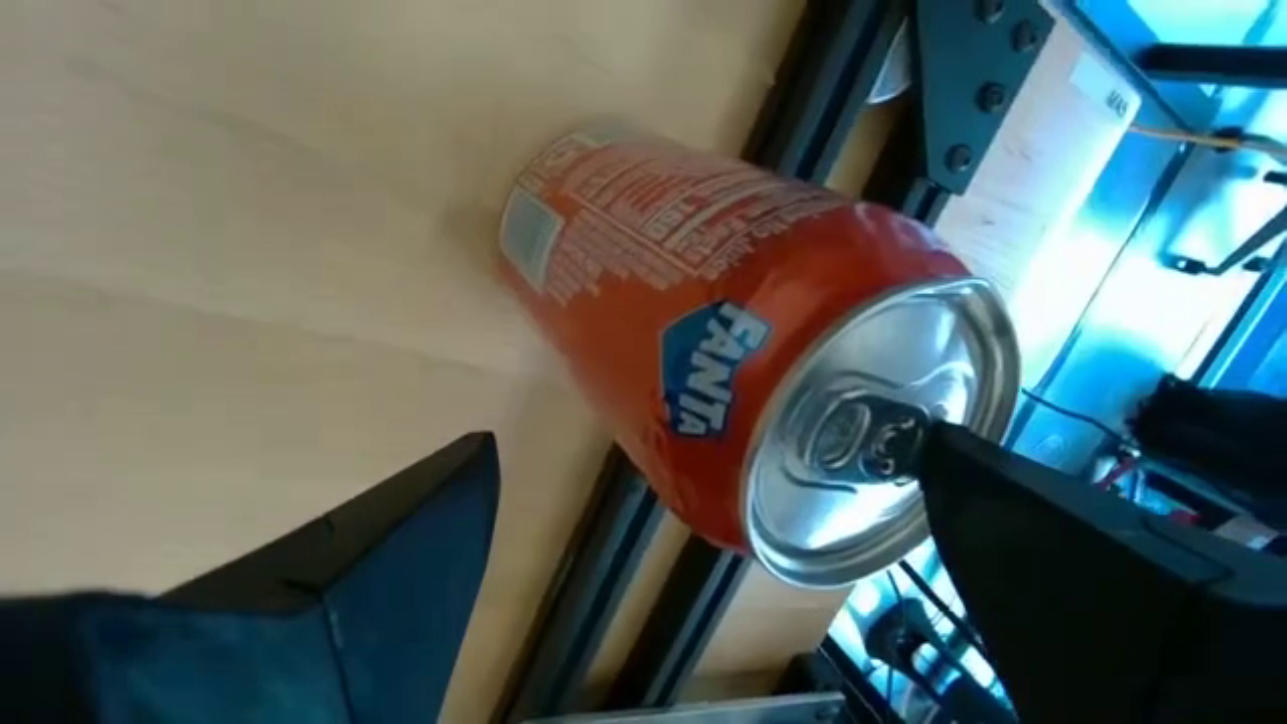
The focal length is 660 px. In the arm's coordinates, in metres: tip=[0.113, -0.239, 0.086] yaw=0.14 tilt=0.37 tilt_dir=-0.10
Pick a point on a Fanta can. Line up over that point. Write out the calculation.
Fanta can: pixel (745, 393)
Going straight down, the gripper lands at: (703, 472)
Offset right in the image ≈ 0.001 m
Offset up in the image ≈ 0.020 m
Image right, in the arm's axes = (cos(yaw), sin(yaw)) = (cos(0.14), sin(0.14)) = (0.990, 0.140)
Image up, in the arm's axes = (-sin(yaw), cos(yaw)) = (-0.140, 0.990)
Move = offset right × image right + offset up × image up = 0.001 × (0.990, 0.140) + 0.020 × (-0.140, 0.990) = (-0.002, 0.020) m
Goal = tip + move = (0.113, -0.239) + (-0.002, 0.020) = (0.111, -0.219) m
Length of the move = √((-0.002)² + 0.020²) = 0.02010 m
Lined up already (within 0.02 m)? 0.02010 ≥ 0.02, so no
